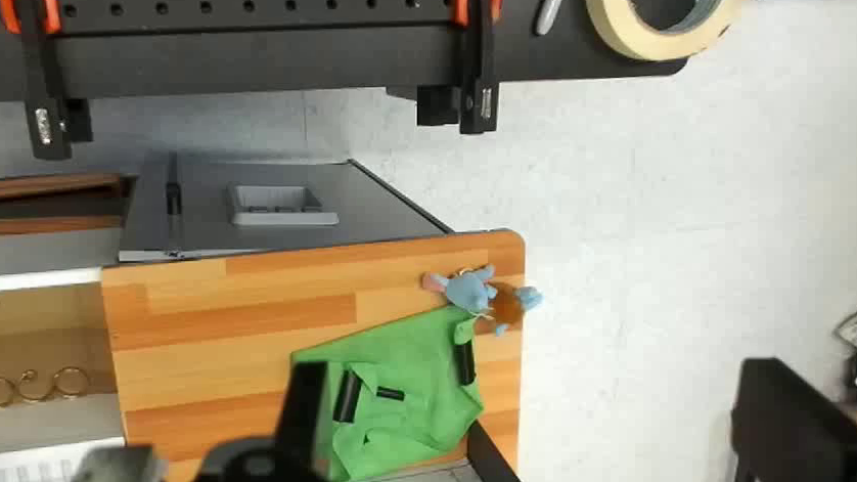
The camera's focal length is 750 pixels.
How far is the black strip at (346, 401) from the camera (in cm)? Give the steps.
Real span ≈ 5.2 cm
Edges: (342, 422), (352, 372)
Span in pixels = √((352 − 342)² + (422 − 372)²) = 51 px
Depth = focal length × real span / span in pixels = 750 × 5.2 / 51 = 76.5 cm
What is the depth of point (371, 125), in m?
1.225
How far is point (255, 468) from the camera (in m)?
0.112
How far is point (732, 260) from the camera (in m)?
1.506
